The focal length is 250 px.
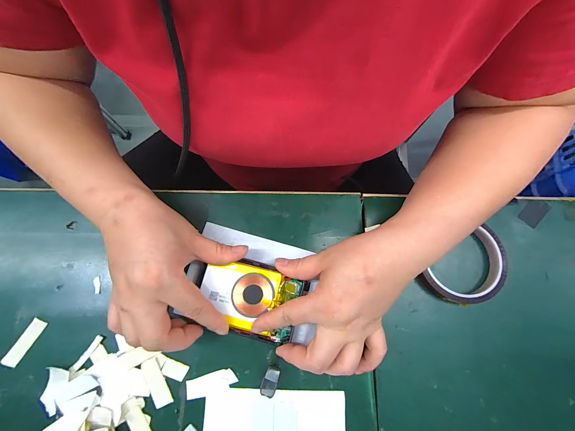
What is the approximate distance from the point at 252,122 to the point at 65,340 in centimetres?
28.4

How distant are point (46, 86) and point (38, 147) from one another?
0.073 metres

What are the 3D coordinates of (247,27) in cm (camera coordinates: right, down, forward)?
(-2.5, -11.8, 15.7)

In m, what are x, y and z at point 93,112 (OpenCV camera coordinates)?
(-0.213, -0.113, 0.274)

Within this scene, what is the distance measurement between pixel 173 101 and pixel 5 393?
32.1 cm

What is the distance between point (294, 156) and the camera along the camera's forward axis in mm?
242

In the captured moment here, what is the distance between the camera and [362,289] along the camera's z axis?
200 millimetres

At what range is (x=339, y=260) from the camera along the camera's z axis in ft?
0.696

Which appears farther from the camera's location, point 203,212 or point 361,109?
point 203,212

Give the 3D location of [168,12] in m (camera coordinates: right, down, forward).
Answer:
(-0.071, -0.122, 0.150)

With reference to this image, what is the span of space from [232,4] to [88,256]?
281 millimetres

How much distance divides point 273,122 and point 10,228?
32.1 centimetres

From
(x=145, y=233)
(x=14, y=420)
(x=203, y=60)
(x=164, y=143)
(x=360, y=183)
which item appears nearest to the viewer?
(x=203, y=60)

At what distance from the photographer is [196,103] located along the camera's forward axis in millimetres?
199

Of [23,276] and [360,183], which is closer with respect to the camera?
[23,276]

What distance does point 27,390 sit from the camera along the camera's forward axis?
9.54 inches

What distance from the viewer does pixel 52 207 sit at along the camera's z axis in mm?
286

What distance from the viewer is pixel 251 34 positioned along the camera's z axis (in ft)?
0.526

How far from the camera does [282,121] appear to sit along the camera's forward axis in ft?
0.679

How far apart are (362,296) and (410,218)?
7.8 cm

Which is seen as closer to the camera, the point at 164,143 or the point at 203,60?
the point at 203,60

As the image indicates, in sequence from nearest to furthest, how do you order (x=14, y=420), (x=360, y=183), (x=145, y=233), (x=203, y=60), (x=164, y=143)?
(x=203, y=60)
(x=145, y=233)
(x=14, y=420)
(x=360, y=183)
(x=164, y=143)

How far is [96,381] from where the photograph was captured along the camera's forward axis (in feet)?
0.782
